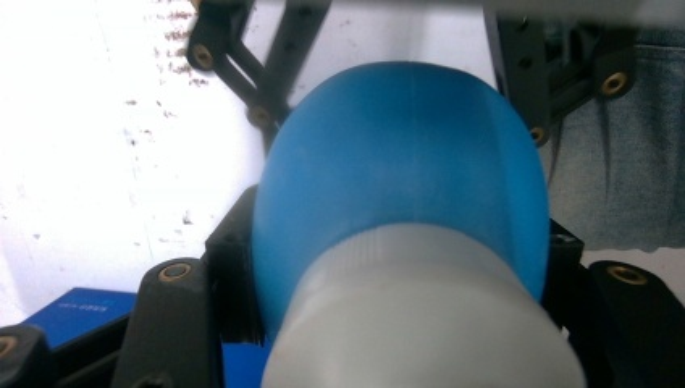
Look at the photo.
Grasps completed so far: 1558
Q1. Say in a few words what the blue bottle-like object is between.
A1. the black gripper's fingers

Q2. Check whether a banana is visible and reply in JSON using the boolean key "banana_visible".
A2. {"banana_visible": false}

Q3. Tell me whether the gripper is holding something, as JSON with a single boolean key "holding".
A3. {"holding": true}

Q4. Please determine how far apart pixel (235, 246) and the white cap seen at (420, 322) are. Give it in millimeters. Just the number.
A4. 53

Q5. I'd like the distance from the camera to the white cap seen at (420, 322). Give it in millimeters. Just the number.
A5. 51

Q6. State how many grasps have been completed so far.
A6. 1558 grasps

